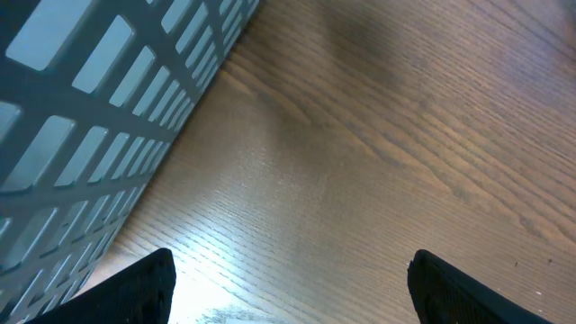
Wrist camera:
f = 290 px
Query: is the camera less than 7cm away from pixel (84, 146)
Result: nope
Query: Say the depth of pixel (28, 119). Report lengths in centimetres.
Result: 7.7
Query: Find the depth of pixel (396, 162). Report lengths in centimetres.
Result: 29.6
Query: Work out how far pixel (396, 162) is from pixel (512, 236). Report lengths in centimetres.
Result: 14.7
